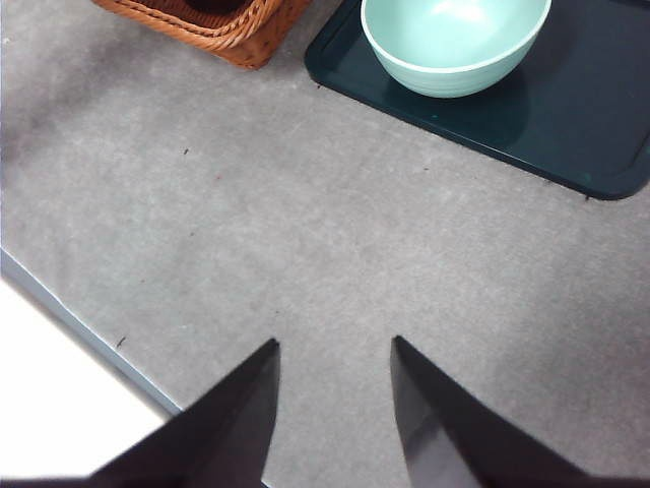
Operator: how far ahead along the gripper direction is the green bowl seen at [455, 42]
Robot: 0.280 m
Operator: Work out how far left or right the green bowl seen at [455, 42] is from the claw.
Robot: 0.093 m right
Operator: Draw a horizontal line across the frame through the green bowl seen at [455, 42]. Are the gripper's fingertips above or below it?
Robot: below
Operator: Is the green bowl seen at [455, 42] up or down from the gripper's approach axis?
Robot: up
